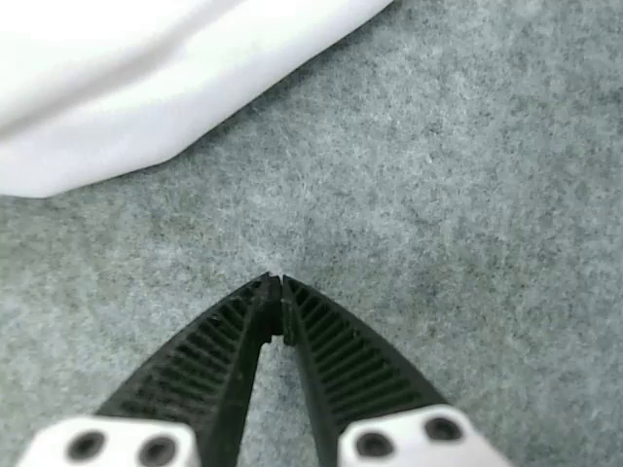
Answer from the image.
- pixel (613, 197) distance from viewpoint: 13.9 centimetres
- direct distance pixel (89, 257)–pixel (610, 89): 17.2 centimetres
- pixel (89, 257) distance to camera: 13.7 centimetres
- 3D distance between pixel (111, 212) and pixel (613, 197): 15.7 centimetres
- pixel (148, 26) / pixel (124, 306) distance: 8.4 centimetres
